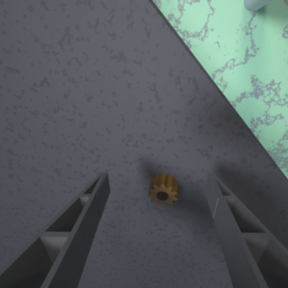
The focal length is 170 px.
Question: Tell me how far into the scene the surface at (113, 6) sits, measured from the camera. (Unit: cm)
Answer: 11.7cm.

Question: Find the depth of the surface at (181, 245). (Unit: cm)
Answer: 21.9cm.

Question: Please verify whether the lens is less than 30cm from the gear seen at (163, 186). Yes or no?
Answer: Yes.

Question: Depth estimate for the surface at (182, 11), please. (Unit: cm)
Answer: 79.6cm.

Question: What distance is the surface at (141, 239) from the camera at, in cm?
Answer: 22.9cm.

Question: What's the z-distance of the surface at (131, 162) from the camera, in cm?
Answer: 17.4cm.

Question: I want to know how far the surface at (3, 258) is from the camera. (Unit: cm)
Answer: 33.4cm.

